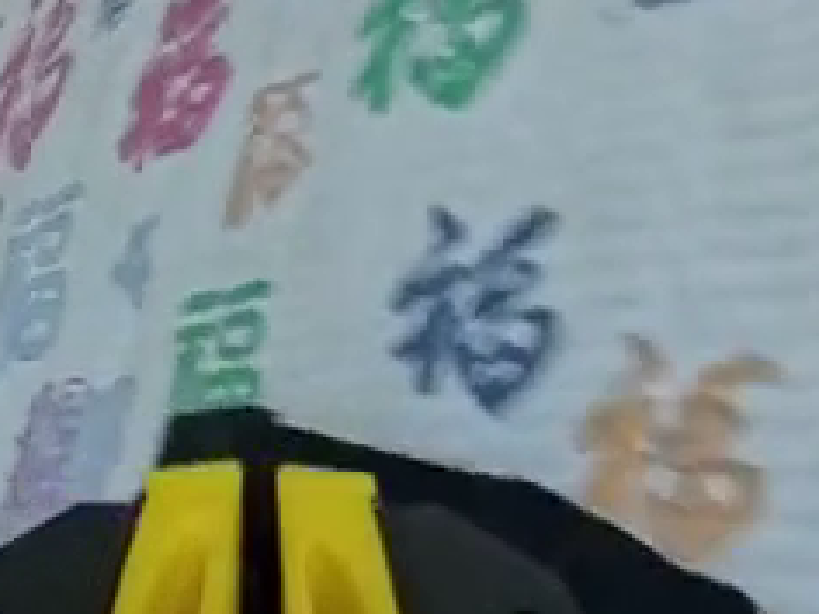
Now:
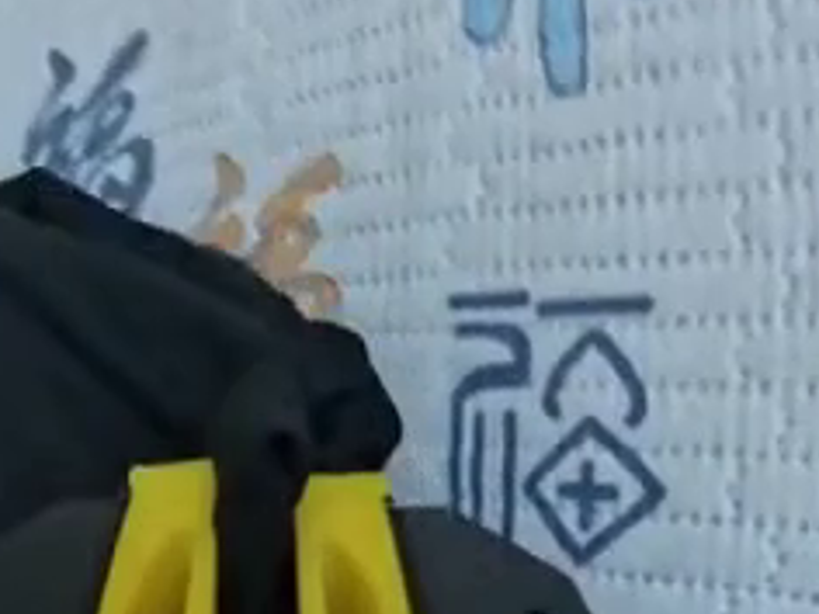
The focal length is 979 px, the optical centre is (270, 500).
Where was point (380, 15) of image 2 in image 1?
[818, 232]
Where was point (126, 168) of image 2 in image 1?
[525, 334]
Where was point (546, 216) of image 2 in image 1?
out of view
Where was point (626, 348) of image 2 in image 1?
out of view
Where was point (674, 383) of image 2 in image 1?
out of view
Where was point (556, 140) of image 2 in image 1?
out of view
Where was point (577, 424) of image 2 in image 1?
out of view
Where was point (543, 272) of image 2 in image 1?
out of view
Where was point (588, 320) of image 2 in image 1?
out of view
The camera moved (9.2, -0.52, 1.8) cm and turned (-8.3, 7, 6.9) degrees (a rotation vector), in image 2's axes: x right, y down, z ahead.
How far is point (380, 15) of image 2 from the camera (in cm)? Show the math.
In image 1: (818, 232)
Lens distortion: too large to triangulate
Estimated depth ≈ 25.2 cm
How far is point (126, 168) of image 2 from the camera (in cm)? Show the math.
In image 1: (525, 334)
Lens distortion: too large to triangulate
Estimated depth ≈ 33.2 cm
